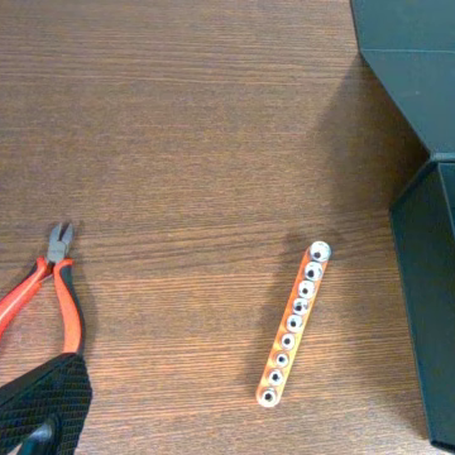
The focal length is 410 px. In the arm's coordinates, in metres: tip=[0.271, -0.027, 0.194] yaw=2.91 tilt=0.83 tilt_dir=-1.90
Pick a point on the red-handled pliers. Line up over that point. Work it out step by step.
Red-handled pliers: at (54, 264)
Going straight down, the gripper lands at: (253, 382)
Error right in the image ≈ -0.142 m
Error up in the image ≈ 0.076 m
Image right, in the arm's axes = (cos(yaw), sin(yaw)) = (cos(2.91), sin(2.91)) = (-0.973, 0.230)
Image up, in the arm's axes = (-sin(yaw), cos(yaw)) = (-0.230, -0.973)
Move = error right · image right + error up · image up = -0.142 · (-0.973, 0.230) + 0.076 · (-0.230, -0.973) = (0.121, -0.107) m
Goal = tip + move = (0.271, -0.027) + (0.121, -0.107) = (0.392, -0.134) m
Length of the move = √(0.121² + (-0.107)²) = 0.162 m
Lined up to begin with (within 0.02 m)? 0.162 ≥ 0.02, so no
